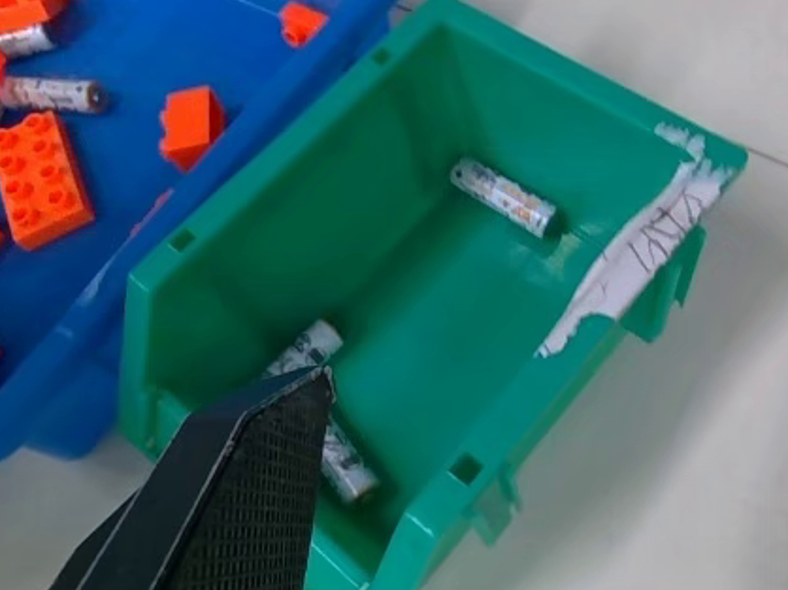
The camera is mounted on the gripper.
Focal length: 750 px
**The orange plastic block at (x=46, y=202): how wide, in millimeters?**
31 millimeters

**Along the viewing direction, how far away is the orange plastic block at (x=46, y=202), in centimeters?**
30.1 centimeters

